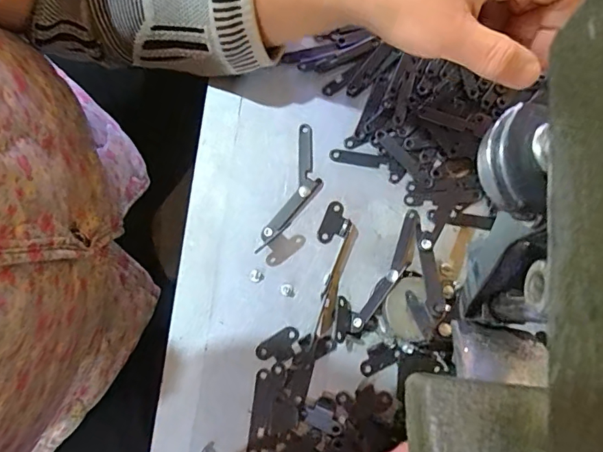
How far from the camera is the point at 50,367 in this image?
0.285m

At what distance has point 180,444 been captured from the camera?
0.283 metres

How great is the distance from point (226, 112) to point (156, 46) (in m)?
0.061

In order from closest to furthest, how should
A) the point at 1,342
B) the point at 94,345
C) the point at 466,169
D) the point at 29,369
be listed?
the point at 1,342
the point at 29,369
the point at 466,169
the point at 94,345

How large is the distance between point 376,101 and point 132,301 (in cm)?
27.0

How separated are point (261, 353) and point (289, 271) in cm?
5.5

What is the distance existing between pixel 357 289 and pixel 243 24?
0.178 metres

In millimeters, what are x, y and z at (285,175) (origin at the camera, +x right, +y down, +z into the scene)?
(-11, -34, 318)

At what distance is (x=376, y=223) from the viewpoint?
0.313 metres

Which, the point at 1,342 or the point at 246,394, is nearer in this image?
the point at 1,342

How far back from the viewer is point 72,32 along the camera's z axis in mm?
311

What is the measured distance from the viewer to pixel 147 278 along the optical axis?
43.7cm

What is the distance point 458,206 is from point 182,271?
0.189 meters

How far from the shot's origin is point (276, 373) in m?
0.293

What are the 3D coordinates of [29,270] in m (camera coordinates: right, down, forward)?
(-0.152, 0.025, 0.261)

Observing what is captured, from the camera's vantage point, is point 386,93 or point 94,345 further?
point 94,345

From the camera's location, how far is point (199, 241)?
0.308 metres

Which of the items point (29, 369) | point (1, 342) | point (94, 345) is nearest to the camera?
point (1, 342)

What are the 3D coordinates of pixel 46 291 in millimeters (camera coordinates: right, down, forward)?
(-151, 39, 277)

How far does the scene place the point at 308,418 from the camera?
287mm

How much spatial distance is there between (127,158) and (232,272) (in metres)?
0.190

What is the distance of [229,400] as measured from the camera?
29.1 cm

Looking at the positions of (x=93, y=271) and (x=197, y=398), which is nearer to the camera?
(x=197, y=398)
